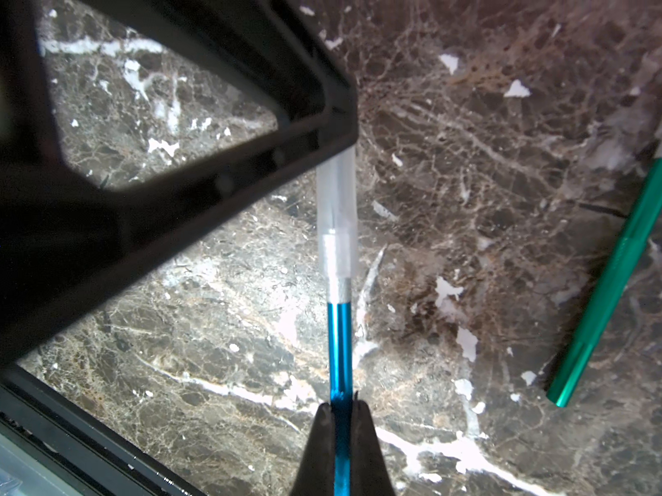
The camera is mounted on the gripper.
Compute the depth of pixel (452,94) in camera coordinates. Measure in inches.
5 in.
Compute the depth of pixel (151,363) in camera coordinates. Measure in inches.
7 in.
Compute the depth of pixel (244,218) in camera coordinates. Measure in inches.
6 in.
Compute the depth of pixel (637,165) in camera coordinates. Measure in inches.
4 in.
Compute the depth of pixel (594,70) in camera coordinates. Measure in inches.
4 in.
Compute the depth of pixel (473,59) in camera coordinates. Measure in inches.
4 in.
